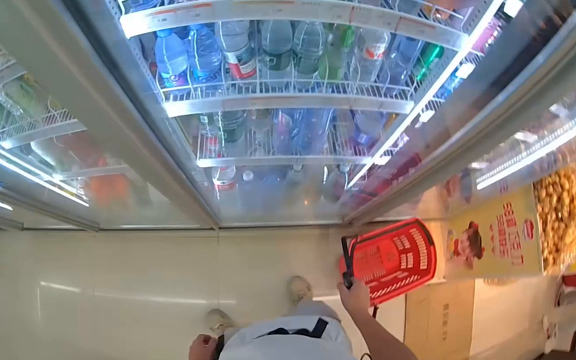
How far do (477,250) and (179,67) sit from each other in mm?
1591

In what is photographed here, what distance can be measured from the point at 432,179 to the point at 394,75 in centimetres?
31.5

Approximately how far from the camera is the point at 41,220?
3.764 feet

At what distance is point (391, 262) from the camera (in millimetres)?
1424

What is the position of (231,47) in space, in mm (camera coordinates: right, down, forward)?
(-110, -286, 530)

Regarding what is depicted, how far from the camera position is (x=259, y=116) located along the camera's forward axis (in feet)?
2.97

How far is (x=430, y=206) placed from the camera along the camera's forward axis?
1646mm

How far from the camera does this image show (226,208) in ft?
4.01

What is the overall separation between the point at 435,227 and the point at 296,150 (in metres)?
1.21

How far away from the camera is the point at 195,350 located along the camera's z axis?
1.902ft

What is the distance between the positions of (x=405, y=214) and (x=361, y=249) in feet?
1.60

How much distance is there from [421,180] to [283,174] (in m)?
0.58

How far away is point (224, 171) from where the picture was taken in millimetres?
1073

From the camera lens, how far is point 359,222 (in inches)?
50.36

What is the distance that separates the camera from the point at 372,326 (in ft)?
1.79

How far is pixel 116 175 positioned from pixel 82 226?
558 mm

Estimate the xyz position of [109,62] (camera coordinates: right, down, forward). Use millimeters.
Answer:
(-226, -165, 282)

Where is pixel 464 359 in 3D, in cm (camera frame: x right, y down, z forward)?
(140.4, 124.7, 138.2)
